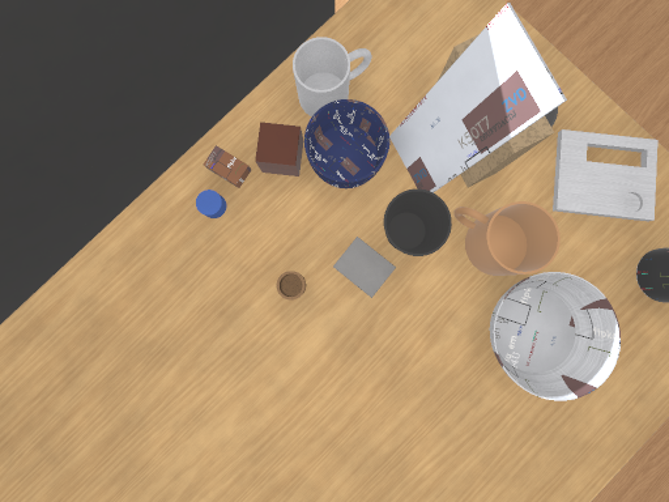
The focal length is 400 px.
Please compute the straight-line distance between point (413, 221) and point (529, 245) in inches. 6.3 inches
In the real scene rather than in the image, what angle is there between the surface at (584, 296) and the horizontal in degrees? 73 degrees
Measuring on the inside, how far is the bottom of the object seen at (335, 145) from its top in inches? 2.3 inches
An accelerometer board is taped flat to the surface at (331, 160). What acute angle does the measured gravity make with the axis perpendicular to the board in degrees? 0 degrees
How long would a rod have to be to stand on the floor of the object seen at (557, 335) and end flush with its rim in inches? 2.3 inches
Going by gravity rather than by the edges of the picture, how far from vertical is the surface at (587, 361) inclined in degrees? 21 degrees
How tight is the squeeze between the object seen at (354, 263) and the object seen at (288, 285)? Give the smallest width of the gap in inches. 1.7 inches
